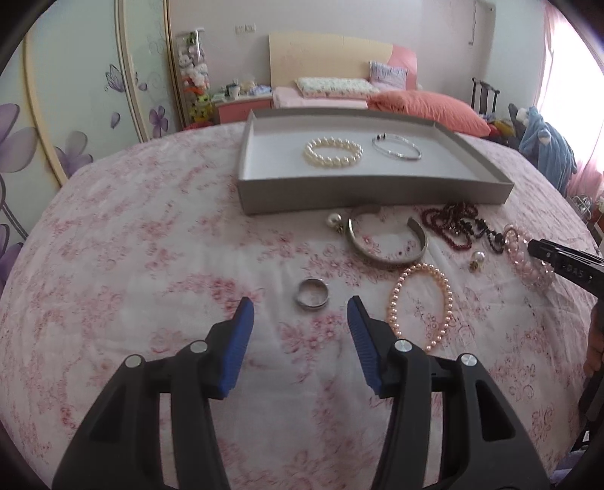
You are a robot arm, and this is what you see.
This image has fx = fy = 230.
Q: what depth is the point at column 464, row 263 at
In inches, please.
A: approx. 6.2 inches
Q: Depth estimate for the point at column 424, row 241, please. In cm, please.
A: approx. 16.8 centimetres
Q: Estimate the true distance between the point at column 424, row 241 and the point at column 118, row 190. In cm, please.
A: approx. 35.1 centimetres
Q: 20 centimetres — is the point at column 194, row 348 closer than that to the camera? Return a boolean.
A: true
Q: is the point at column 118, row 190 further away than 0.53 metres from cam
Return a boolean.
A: false
